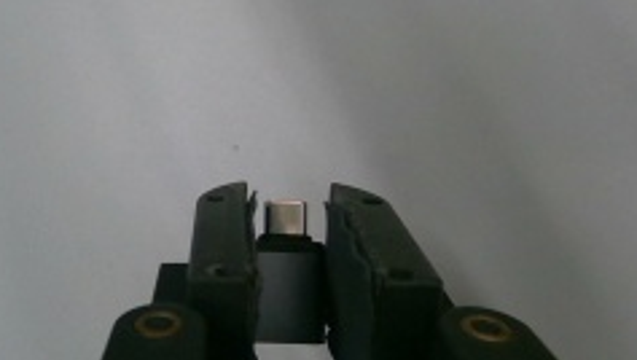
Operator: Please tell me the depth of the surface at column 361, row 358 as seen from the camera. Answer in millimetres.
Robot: 76 mm.
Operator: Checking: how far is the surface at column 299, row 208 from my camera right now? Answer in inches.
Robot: 3.7 in.
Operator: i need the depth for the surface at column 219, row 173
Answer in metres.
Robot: 0.155 m.
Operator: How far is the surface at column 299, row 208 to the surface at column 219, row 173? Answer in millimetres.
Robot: 66 mm.
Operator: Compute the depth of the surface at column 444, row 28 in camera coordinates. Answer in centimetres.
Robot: 17.1 cm.
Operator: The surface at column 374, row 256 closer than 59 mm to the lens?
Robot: No.
